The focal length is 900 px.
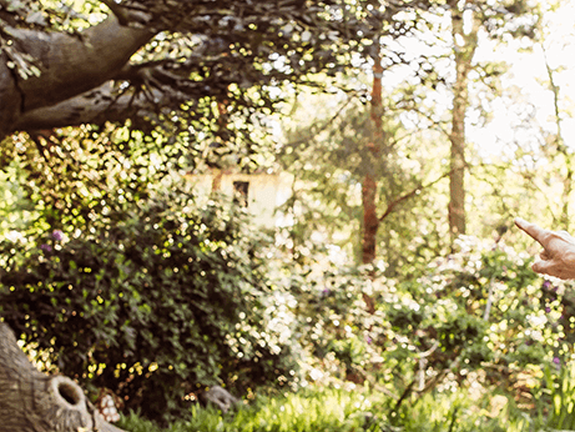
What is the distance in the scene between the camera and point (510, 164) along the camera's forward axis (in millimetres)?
14786

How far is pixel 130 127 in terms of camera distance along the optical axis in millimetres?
7241

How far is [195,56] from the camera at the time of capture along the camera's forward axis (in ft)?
20.7

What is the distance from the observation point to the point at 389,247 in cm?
1712

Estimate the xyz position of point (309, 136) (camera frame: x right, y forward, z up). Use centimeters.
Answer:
(36, 1330, 115)

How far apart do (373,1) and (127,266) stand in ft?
9.61

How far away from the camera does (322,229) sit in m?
16.7

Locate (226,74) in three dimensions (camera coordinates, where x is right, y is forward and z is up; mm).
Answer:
(-414, 6529, 1002)

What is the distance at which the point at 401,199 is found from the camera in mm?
13716

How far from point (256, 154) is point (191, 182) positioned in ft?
4.59

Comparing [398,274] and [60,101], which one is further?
[398,274]

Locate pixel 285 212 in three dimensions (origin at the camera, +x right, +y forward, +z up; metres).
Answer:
(0.00, 13.09, 0.04)

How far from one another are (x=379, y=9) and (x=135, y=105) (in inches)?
72.3

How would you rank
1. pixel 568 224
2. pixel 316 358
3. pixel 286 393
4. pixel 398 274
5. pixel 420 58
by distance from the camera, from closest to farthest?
pixel 420 58 < pixel 286 393 < pixel 316 358 < pixel 398 274 < pixel 568 224

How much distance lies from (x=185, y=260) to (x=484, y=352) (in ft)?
9.16

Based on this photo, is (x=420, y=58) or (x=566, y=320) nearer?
(x=420, y=58)

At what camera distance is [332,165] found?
43.7 ft

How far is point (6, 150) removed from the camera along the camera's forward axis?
8150mm

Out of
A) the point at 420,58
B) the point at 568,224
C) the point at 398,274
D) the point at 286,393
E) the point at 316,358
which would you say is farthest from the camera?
the point at 568,224

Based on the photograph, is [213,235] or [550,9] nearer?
[213,235]

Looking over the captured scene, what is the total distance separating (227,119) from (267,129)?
0.55 meters

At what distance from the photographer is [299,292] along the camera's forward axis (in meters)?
9.21

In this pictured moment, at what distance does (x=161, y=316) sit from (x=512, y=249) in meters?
4.01
